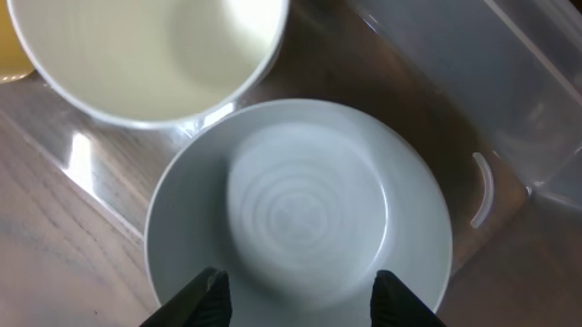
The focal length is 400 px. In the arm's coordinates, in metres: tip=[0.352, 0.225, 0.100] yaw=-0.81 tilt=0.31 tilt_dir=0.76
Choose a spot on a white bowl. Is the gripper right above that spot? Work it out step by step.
White bowl: pixel (297, 202)
Going straight down, the gripper lands at: (296, 199)
Error right in the image ~ 0.000 m
Error up in the image ~ -0.001 m
Image right, in the arm's axes = (cos(yaw), sin(yaw)) = (cos(-0.81), sin(-0.81)) = (0.689, -0.724)
Image up, in the arm's axes = (-sin(yaw), cos(yaw)) = (0.724, 0.689)
Move = error right * image right + error up * image up = 0.000 * (0.689, -0.724) + (-0.001) * (0.724, 0.689) = (-0.001, -0.001) m
New position = tip + move = (0.352, 0.225) + (-0.001, -0.001) = (0.351, 0.224) m
Length of the move = sqrt((-0.001)**2 + (-0.001)**2) = 0.001 m
Lined up (within 0.02 m)? 0.001 < 0.02, so yes
